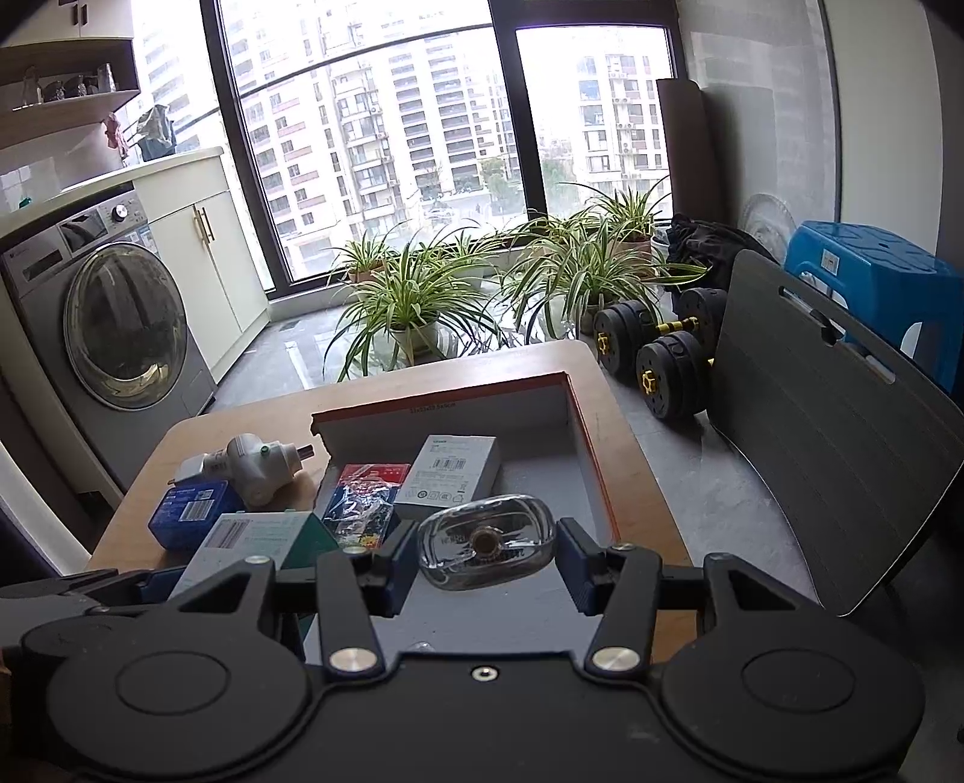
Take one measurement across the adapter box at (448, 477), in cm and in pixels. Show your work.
True size ≈ 6.5 cm
Edge pixels: (405, 477), (494, 479)
Size in pixels = √((494 - 405)² + (479 - 477)²) = 89 px
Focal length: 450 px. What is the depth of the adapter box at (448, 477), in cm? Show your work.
Distance from the camera = focal length × true size / size in pixels = 450 × 6.5 / 89 = 32.9 cm
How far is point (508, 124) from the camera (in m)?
1.54
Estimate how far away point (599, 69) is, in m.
1.36
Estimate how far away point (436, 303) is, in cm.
122.2
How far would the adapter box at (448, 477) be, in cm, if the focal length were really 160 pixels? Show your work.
Distance from the camera = focal length × true size / size in pixels = 160 × 6.5 / 89 = 11.7 cm
